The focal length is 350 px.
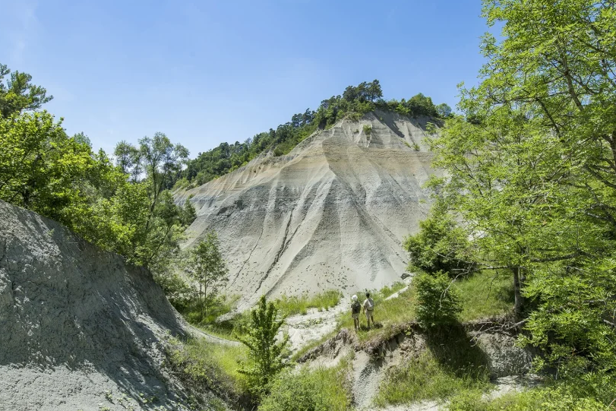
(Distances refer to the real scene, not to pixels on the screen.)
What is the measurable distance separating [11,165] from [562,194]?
44.4 ft

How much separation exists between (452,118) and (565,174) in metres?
7.04

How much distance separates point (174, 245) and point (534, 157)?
79.1ft

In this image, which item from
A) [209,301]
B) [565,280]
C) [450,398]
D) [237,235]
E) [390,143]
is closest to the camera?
[565,280]

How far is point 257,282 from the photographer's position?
96.7 ft

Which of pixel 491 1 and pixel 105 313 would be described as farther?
pixel 105 313

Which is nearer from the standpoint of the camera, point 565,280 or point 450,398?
point 565,280

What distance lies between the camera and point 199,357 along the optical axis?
39.3 ft

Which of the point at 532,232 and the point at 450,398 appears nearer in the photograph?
the point at 532,232

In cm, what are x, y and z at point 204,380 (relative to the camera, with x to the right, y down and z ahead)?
(-333, 569, 1129)

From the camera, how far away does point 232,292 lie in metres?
29.2

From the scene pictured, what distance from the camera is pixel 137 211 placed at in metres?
17.9

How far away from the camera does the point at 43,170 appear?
35.0 feet

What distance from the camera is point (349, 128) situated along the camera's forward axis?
4844cm

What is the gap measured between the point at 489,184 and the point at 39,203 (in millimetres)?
14871

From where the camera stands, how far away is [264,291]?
2804 centimetres

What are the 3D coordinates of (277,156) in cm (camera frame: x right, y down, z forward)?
(-414, -676, 4942)

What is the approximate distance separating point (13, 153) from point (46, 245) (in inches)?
109

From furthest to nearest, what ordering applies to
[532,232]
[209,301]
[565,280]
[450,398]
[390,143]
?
[390,143] > [209,301] > [450,398] > [532,232] > [565,280]

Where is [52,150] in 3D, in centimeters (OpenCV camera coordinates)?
(-839, -177, 1191)

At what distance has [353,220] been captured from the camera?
32711 mm

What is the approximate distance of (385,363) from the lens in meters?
12.4

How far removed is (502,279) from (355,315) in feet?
20.0
